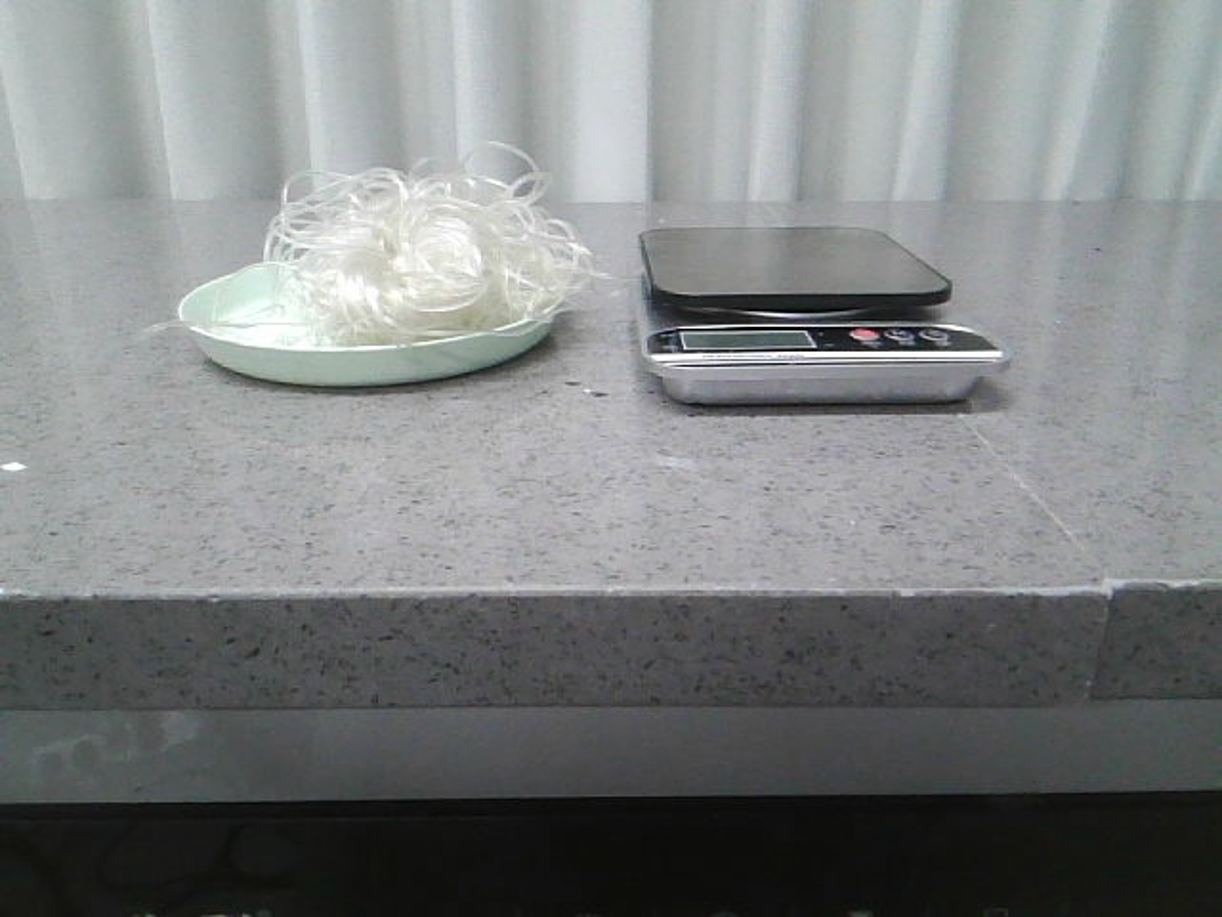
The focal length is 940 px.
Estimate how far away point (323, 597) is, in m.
0.260
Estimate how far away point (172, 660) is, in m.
0.265
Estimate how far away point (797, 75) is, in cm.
81.6
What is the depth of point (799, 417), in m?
0.374
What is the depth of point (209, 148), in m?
0.837
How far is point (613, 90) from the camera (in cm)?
81.4
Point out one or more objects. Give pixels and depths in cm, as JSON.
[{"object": "white vermicelli noodle bundle", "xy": [464, 243], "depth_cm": 39.6}, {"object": "black silver kitchen scale", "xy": [739, 316], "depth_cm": 42.0}, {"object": "white pleated curtain", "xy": [102, 100], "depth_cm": 86.0}]
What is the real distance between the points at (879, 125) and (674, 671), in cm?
75.0
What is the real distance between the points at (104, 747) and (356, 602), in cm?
11.1
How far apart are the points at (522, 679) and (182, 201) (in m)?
0.749
